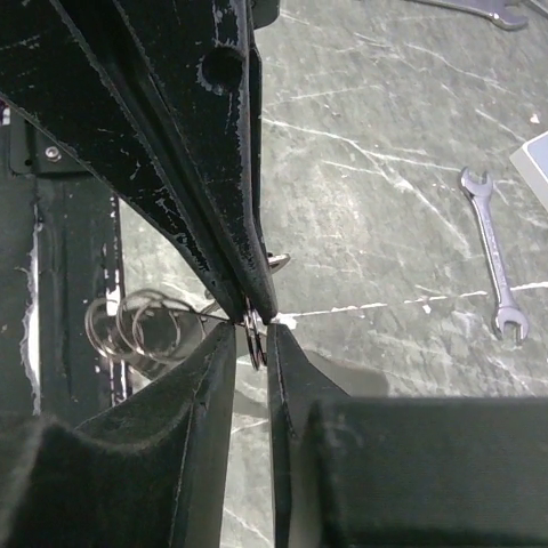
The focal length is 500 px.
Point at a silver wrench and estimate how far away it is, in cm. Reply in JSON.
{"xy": [478, 188], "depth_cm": 48.2}
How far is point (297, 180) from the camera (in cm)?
45.3
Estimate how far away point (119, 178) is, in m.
0.101
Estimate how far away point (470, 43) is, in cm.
54.3
